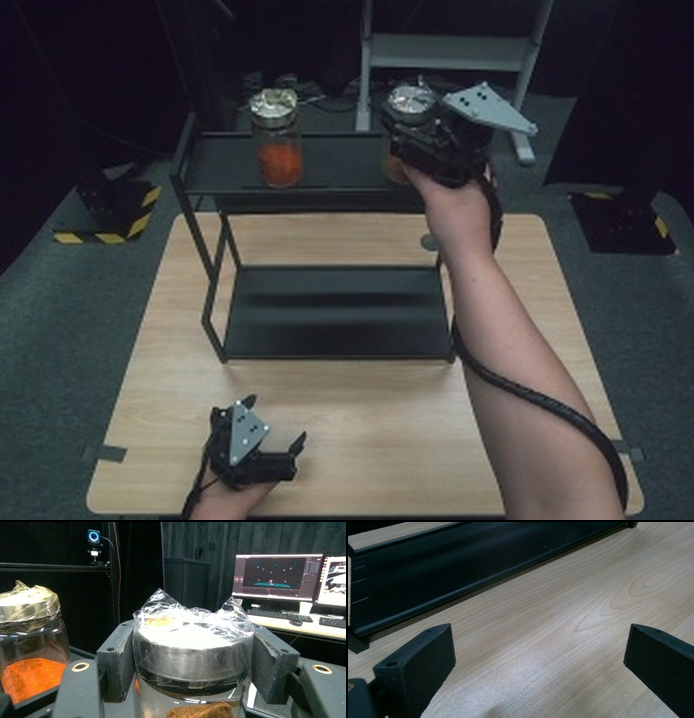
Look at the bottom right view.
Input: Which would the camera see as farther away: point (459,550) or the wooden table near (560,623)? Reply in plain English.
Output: Of point (459,550) and the wooden table near (560,623), the more distant from the viewpoint is point (459,550).
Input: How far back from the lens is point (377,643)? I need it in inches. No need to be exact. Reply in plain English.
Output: The depth of point (377,643) is 6 in.
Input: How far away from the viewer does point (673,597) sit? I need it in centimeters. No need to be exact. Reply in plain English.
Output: From the lens, point (673,597) is about 17 cm away.
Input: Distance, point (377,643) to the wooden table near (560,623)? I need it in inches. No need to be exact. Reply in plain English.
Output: The estimated distance from the wooden table near (560,623) to point (377,643) is 6 in.
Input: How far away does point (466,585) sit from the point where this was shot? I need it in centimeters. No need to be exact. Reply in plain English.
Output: Measured from the camera, point (466,585) is 19 cm away.
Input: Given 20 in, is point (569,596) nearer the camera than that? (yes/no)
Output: Yes.
